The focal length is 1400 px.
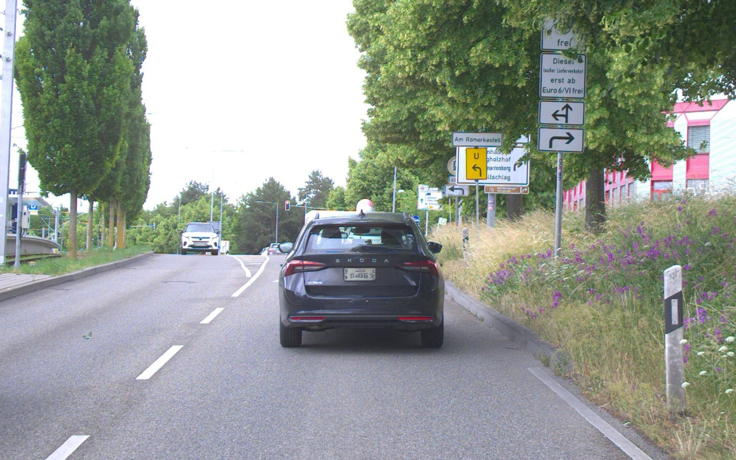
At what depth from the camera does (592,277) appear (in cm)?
1631

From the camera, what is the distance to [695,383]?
10.5 meters

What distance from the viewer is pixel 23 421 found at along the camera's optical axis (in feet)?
32.5

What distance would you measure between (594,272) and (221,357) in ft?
18.9

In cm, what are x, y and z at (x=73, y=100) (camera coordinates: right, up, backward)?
(-869, 381, -4134)

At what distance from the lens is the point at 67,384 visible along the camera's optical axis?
11988 millimetres

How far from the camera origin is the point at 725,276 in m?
14.4

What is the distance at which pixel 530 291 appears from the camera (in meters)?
18.2

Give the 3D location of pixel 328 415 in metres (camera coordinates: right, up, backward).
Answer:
(-0.29, -1.35, -10.29)

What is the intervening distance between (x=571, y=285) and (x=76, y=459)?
28.5ft

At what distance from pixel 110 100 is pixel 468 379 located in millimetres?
31129

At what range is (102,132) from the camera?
41.6 meters

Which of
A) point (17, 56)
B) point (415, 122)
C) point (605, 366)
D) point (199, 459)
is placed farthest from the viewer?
point (415, 122)

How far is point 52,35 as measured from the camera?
41.9 meters

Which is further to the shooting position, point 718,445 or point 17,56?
point 17,56

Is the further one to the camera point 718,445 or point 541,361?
point 541,361

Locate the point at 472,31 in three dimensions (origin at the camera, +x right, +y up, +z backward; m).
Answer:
(2.03, 3.81, -27.16)

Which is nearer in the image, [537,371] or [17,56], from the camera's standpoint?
[537,371]

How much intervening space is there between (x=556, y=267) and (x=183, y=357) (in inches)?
252

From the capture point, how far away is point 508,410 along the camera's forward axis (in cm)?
1055

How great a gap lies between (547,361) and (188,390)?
12.9ft

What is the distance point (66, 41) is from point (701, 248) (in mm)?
29478

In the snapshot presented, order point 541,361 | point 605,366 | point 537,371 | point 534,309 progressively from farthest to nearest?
point 534,309, point 541,361, point 537,371, point 605,366
